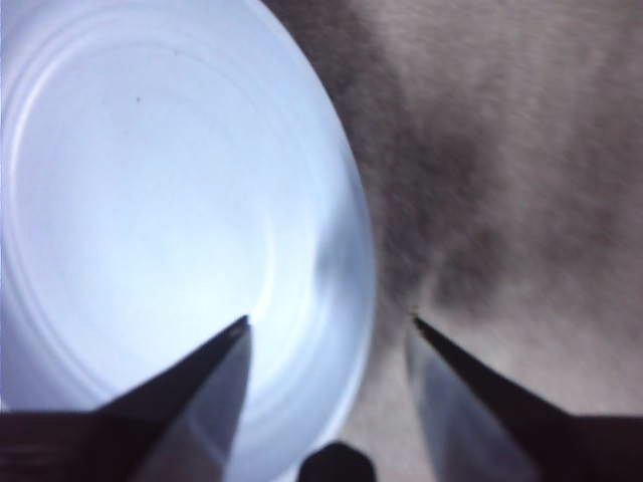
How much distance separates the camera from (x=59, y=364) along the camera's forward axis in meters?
0.194

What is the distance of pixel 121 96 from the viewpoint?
172 mm

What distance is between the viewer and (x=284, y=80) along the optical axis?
147mm

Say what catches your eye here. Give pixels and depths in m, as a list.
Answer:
- plate [151, 220]: 0.176 m

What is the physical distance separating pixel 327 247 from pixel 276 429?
7.2cm

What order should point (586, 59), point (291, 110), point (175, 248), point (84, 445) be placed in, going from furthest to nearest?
point (175, 248) → point (291, 110) → point (586, 59) → point (84, 445)

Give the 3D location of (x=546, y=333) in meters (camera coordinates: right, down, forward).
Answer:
(0.064, 0.028, 0.134)

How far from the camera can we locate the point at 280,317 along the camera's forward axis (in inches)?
6.47

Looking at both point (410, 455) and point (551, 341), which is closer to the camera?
point (551, 341)

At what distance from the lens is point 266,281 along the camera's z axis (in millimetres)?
164

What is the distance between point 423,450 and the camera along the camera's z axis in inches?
6.15

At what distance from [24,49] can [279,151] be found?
116 millimetres

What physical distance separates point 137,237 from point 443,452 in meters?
0.136

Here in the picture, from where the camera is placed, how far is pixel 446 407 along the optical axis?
101 millimetres

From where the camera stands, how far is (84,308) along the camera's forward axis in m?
0.190

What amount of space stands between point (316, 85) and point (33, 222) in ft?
0.447

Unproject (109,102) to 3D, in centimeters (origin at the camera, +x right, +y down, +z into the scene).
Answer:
(-8.5, -5.3, 17.5)

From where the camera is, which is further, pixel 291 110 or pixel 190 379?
pixel 291 110
